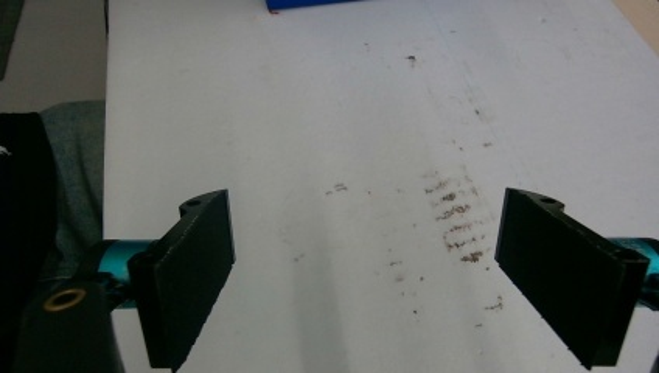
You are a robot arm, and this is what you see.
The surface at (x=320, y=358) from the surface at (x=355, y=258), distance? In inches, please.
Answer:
2.5
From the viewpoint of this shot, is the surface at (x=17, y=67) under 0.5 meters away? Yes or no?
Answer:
No
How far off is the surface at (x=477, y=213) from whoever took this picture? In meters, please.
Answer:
0.247
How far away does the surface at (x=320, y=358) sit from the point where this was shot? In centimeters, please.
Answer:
20.2
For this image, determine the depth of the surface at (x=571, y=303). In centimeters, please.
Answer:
7.4
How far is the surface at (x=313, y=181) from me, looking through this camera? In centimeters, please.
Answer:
25.0
